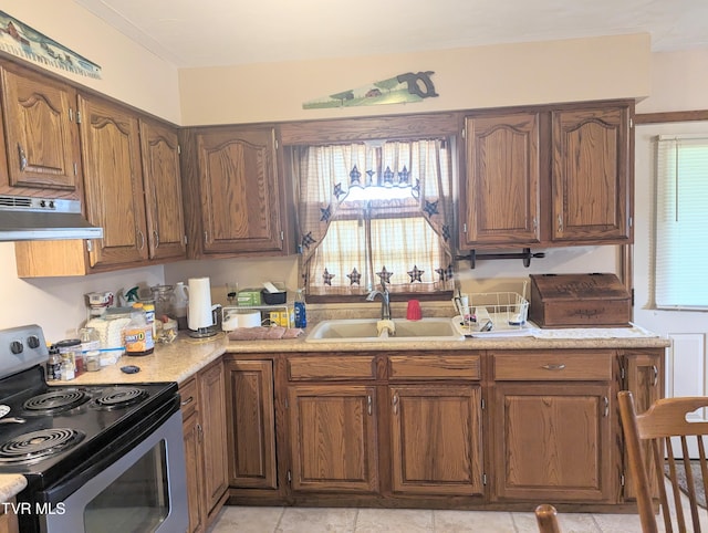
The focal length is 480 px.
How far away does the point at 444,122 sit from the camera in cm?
264

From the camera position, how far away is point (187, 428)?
2082 millimetres

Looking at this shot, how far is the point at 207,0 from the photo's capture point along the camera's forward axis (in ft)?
6.57

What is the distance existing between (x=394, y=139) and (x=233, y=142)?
0.92 metres

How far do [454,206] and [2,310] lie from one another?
90.8 inches

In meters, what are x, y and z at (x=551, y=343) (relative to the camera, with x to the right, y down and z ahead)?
(0.96, 0.37, 2.33)

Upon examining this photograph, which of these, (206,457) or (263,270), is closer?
(206,457)

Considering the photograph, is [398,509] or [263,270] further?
[263,270]

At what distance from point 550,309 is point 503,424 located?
664 millimetres

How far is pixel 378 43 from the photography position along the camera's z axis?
2.50 metres

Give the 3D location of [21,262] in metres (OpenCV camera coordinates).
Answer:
(-1.40, -0.02, 2.02)

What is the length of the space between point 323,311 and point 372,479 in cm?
104

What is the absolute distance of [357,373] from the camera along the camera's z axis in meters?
2.46

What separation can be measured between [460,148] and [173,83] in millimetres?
1652

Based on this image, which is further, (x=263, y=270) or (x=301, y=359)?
(x=263, y=270)

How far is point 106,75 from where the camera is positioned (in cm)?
213

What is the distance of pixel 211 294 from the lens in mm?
3141

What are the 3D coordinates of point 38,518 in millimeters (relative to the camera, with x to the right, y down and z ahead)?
(-821, 654, 1249)

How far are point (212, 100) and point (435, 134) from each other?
4.20 feet

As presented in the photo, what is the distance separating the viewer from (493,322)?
8.78 feet

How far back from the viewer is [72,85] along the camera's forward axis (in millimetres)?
1944
